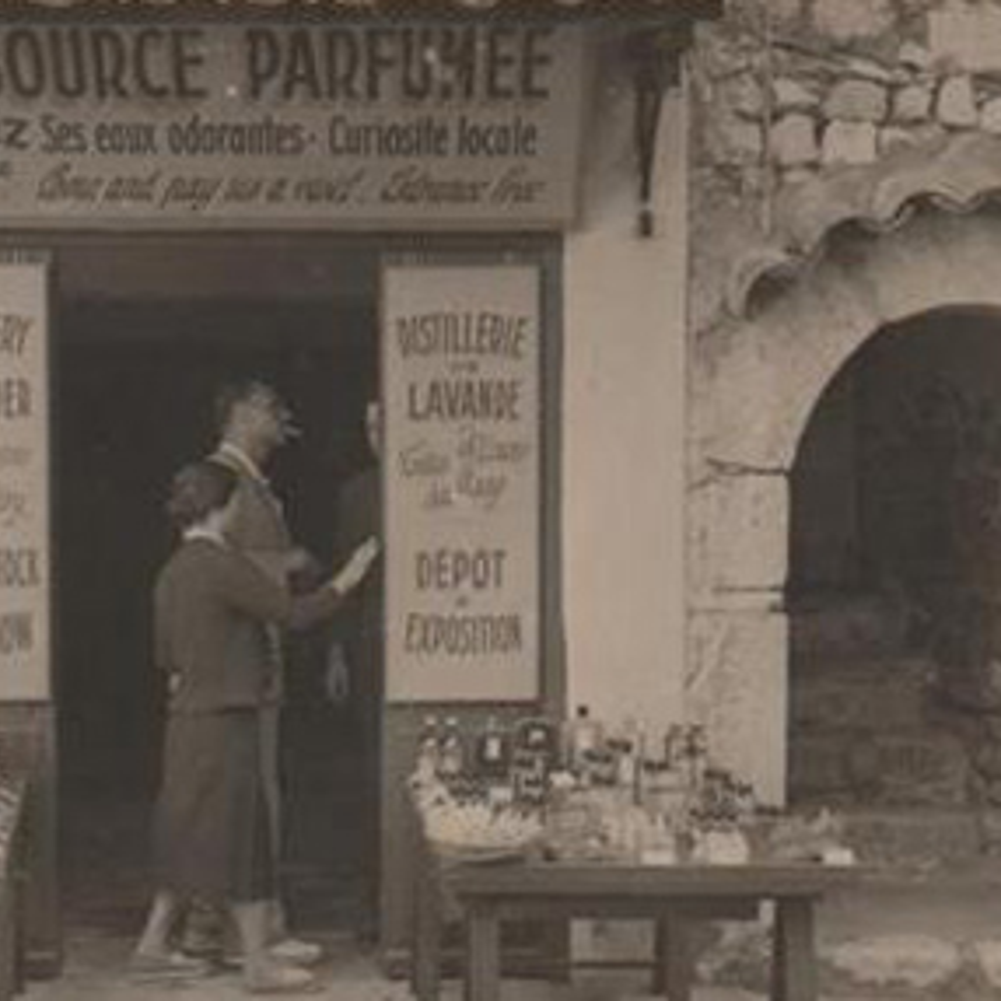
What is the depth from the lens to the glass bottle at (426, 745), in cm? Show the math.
Opposite edges: (429, 715), (429, 769)
Real size across the view ≈ 17.6 cm
Size in the image = 769 - 715 = 54 px
Focal length ≈ 2330 px
Depth = focal length * real size / size in the image = 2330 * 17.6 / 54 = 759.4 cm
